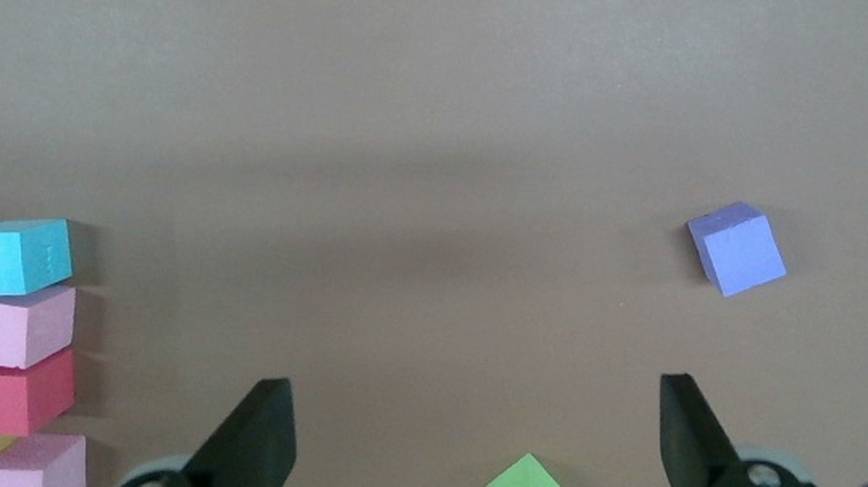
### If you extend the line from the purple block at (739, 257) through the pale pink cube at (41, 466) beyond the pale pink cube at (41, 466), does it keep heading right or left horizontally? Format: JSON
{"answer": "left"}

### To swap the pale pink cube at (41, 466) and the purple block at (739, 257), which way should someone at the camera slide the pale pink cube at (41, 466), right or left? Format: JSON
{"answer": "right"}

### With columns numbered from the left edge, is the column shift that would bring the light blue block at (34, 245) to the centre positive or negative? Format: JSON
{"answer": "positive"}

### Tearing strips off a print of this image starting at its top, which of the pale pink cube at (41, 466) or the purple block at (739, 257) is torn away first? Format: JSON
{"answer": "the purple block"}

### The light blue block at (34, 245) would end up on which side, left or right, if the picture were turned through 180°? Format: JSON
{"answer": "right"}

